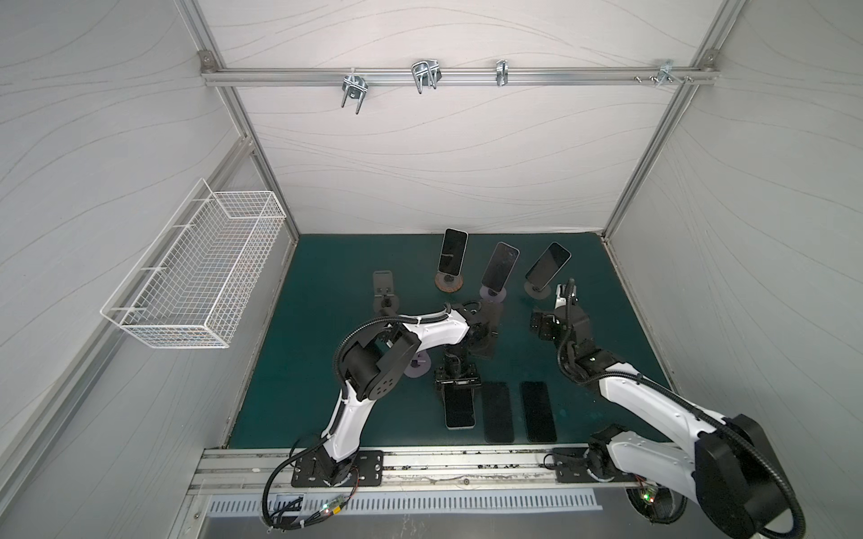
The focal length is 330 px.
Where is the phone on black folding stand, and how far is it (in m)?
(540, 422), 0.816 m
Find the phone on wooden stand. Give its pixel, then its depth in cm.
(456, 240), 102.1 cm
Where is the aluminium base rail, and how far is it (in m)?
(222, 470), 0.763 m
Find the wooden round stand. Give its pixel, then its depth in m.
(447, 284), 1.101 m
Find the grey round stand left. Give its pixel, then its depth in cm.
(385, 303), 105.8 cm
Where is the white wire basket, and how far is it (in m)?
(192, 282), 0.701 m
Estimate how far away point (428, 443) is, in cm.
78.9
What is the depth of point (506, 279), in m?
0.995
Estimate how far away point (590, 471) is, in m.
0.737
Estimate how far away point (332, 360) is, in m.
0.502
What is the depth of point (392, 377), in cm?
51.7
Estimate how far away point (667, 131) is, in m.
0.946
